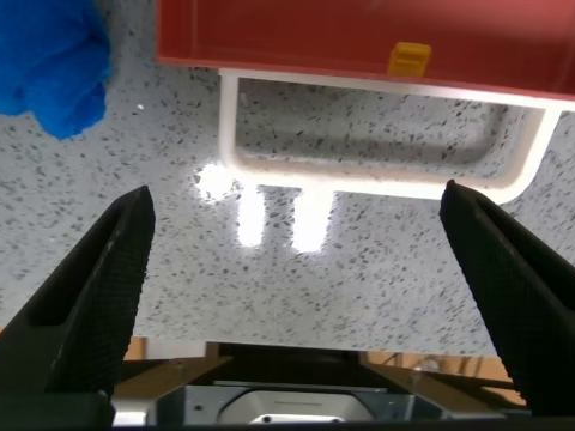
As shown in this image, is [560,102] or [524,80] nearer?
[560,102]

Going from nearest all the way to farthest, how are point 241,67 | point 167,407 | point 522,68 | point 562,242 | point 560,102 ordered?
1. point 241,67
2. point 560,102
3. point 522,68
4. point 562,242
5. point 167,407

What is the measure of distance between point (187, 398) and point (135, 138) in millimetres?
239

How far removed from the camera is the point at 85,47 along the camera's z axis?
0.470 ft

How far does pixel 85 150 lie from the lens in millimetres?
199

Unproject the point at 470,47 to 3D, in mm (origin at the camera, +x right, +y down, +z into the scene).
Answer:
(90, -83, 194)

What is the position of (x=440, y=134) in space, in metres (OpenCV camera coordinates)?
(0.082, -0.043, 0.212)

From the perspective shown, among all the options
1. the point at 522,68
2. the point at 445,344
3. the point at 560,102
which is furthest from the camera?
the point at 445,344

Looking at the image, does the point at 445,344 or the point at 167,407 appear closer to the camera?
the point at 445,344

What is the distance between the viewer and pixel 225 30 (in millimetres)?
180

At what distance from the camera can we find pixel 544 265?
0.088 meters

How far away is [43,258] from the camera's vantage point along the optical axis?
0.221 m

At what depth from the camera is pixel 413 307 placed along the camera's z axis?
256mm

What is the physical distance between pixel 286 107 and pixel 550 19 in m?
0.133

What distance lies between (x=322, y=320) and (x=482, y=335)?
11.1 cm

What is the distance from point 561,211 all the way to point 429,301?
9.3 cm

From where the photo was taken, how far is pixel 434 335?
26.7cm

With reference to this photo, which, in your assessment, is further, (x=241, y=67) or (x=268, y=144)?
(x=268, y=144)

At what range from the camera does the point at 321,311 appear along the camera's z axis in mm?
252

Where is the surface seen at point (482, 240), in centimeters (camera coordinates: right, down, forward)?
(4.9, 0.6, 10.0)

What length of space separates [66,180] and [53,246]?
0.141 feet

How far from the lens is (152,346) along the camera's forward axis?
10.16 inches

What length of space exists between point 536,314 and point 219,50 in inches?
6.46
